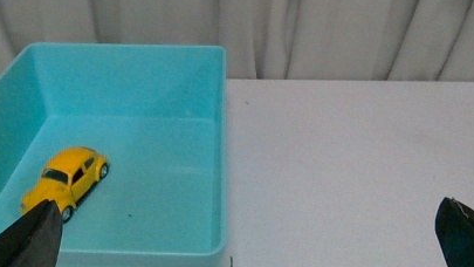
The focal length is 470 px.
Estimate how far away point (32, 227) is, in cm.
8.7
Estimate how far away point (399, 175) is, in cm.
52.1
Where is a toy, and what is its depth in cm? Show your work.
Location: (76, 169)
Edge pixels: (44, 168), (83, 201)
Span in the image = √((83 − 44)² + (201 − 168)²) = 51 px
True span ≈ 5.2 cm
Depth = focal length × true span / span in the image = 470 × 5.2 / 51 = 47.9 cm
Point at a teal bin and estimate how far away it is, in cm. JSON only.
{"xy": [144, 209], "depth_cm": 45.9}
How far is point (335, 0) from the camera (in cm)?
60.9
